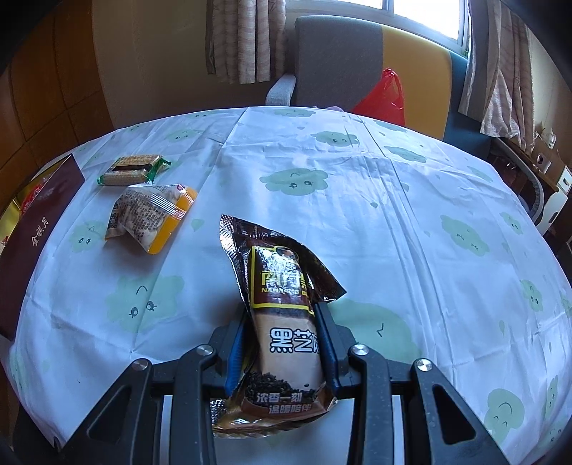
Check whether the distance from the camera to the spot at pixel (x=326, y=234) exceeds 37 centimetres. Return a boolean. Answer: false
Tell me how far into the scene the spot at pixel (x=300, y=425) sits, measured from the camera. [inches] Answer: 2.9 inches
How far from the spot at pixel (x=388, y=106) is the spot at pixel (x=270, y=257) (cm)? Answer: 61.0 centimetres
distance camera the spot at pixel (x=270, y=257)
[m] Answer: 0.113 metres
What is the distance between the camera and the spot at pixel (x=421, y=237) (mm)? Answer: 161 millimetres
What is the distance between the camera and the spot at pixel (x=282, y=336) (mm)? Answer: 85 millimetres
